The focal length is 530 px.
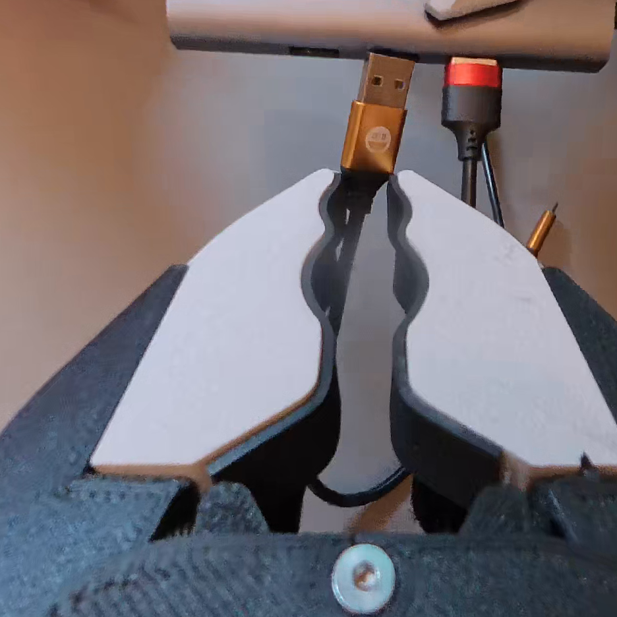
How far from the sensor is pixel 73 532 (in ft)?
0.214

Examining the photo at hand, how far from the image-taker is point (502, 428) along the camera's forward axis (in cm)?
6.9

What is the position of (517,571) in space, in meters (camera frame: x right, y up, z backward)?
(0.020, -0.024, -0.054)

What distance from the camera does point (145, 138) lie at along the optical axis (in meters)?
0.196

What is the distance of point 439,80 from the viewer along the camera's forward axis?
22.8 centimetres

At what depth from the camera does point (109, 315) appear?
194mm

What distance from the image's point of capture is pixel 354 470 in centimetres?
21.6

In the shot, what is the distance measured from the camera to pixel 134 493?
2.68 inches

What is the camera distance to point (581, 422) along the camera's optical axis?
2.71 inches

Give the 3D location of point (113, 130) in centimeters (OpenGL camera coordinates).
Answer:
(-7.0, 6.7, -19.3)

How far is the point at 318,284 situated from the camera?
10.5cm

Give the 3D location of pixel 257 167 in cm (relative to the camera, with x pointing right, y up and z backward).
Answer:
(-1.9, 5.8, -20.6)
